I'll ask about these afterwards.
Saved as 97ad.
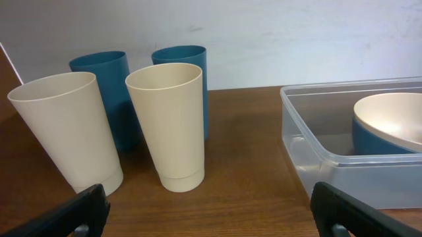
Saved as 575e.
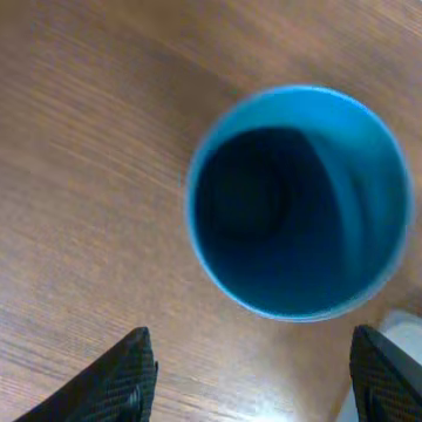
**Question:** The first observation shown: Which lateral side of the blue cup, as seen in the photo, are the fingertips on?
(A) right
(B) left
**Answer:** (A) right

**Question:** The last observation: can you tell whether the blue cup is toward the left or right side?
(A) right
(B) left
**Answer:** (A) right

